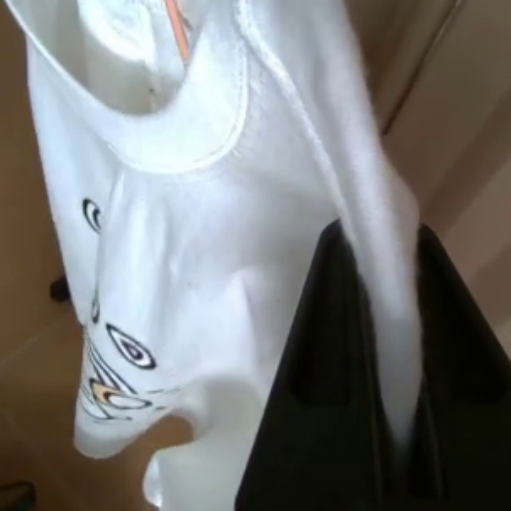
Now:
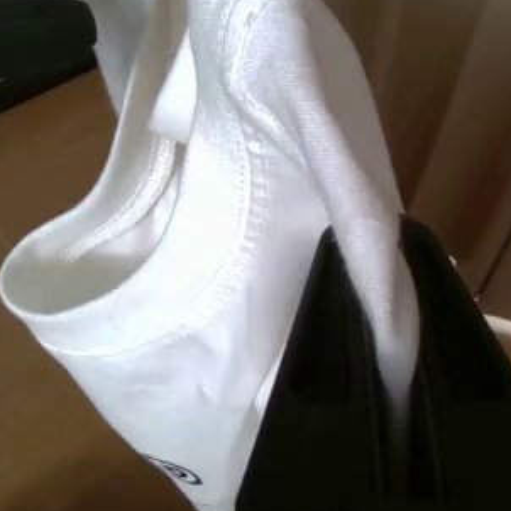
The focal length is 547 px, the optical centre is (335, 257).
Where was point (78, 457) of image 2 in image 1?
out of view
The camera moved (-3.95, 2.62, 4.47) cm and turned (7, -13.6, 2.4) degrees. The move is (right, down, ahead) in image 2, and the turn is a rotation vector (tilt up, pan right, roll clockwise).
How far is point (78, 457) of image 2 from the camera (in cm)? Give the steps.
Match in image 1: out of view, so can't triangulate
Depth ≈ 104.6 cm
